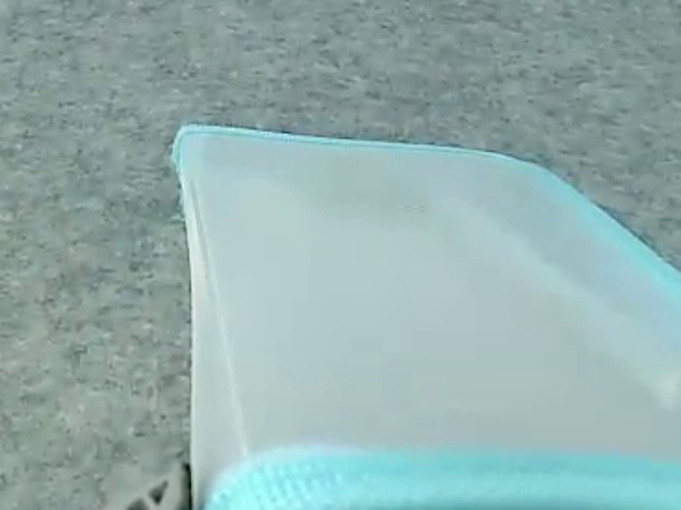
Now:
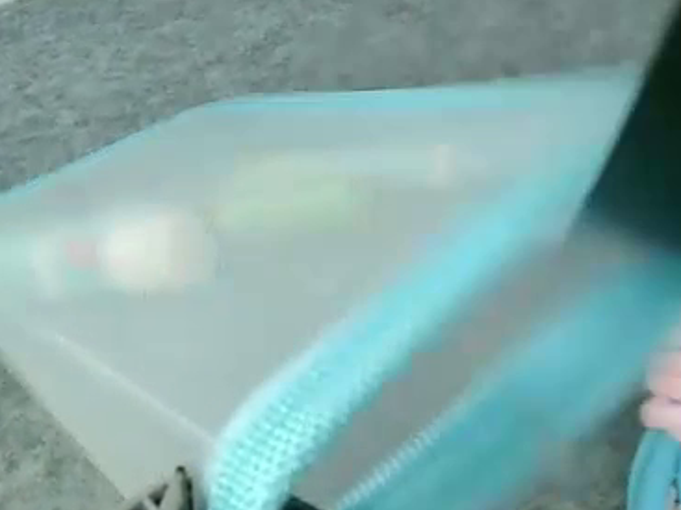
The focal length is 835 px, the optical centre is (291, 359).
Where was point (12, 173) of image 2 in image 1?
[296, 121]
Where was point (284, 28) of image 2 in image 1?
[593, 65]
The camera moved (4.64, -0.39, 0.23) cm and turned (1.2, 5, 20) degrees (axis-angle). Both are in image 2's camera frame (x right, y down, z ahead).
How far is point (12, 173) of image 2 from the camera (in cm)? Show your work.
Match in image 1: (296, 121)
Lens distortion: small
With the camera's turn undone = (296, 121) rotated by (-1.2, -5, -20) degrees = (146, 163)
Shift in x = 146 - 12 = 134 px
Pixels from centre = 146 - 291 = -145 px
Depth = (focal length * move right - pixels from centre * move ahead) / shift = (835 * 4.64 - (-145) * 0.23) / 134 = (3874.4 - (-33.35)) / 134 = 3907.75 / 134 = 29.2 cm
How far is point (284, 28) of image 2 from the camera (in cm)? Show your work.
Match in image 1: (593, 65)
Lens distortion: small
With the camera's turn undone = (593, 65) rotated by (-1.2, -5, -20) degrees = (401, 20)
Shift in x = 401 - 284 = 117 px
Pixels from centre = 401 - 291 = 110 px
Depth = (focal length * move right - pixels from centre * move ahead) / shift = (835 * 4.64 - 110 * 0.23) / 117 = (3874.4 - 25.3) / 117 = 3849.1 / 117 = 32.9 cm
